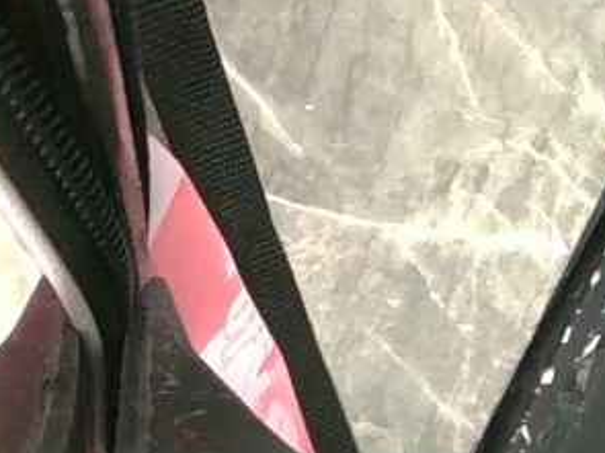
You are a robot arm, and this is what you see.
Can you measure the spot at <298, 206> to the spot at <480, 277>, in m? 0.070 m
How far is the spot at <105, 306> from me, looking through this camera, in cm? 11.6 cm
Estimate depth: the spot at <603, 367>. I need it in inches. 13.4 in
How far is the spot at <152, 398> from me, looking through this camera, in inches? 3.6 in
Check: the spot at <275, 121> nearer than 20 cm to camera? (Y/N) N
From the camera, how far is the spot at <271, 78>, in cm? 29.1 cm
